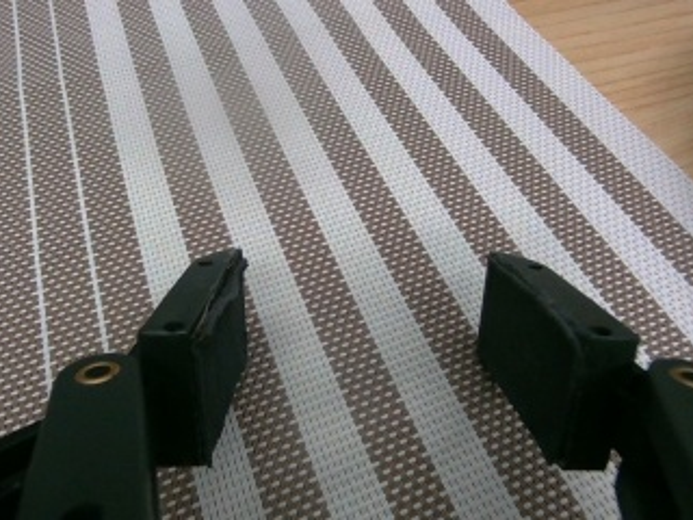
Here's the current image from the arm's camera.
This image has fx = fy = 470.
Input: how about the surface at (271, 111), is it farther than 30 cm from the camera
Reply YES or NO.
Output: NO.
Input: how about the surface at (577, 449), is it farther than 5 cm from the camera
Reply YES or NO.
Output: YES.
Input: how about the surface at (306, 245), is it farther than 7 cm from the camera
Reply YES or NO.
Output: YES.
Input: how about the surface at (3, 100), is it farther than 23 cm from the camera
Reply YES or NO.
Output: NO.
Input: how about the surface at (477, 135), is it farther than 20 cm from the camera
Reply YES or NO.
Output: NO.
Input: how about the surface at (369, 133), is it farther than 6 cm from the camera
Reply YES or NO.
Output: YES.
